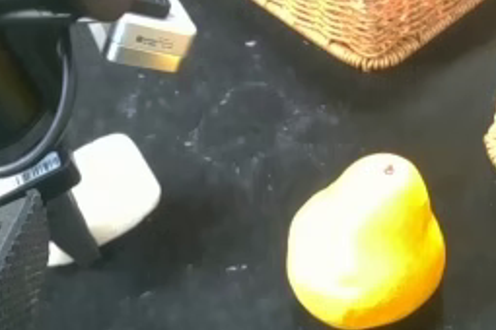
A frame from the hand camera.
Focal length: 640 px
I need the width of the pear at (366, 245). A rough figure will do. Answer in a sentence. My estimate is 3 in.
